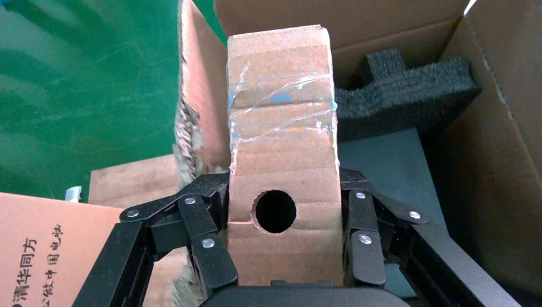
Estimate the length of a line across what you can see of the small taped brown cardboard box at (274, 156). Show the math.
Physical size ≈ 5.0 cm
Endpoints: (231, 158), (337, 155)
Apparent size = sqrt((337 - 231)^2 + (158 - 155)^2) = 106 px
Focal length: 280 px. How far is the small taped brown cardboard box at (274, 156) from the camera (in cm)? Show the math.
Distance = focal length * physical size / apparent size = 280 * 5.0 / 106 = 13.2 cm
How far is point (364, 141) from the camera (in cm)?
39.6
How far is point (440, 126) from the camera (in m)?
0.384
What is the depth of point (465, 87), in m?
0.294
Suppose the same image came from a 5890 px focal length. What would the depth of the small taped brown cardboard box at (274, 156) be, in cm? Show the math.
Distance = focal length * physical size / apparent size = 5890 * 5.0 / 106 = 277.8 cm
